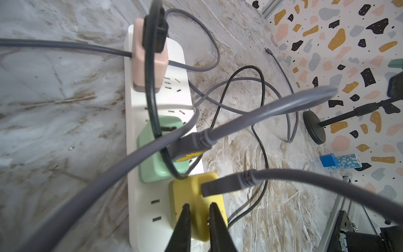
If the end effector should aim straight at the yellow charger located at (187, 191), what in-plane move is needed?
Left by 8 mm; up by 6 mm.
Distance from the end of the fingers to the plug located at (219, 185), please.
(A) 7 mm
(B) 4 mm
(C) 14 mm
(D) 27 mm
(D)
Please tell me the depth of the yellow charger located at (187, 191) as seen from the camera.
(A) 175 mm
(B) 101 mm
(C) 302 mm
(D) 59 mm
(B)
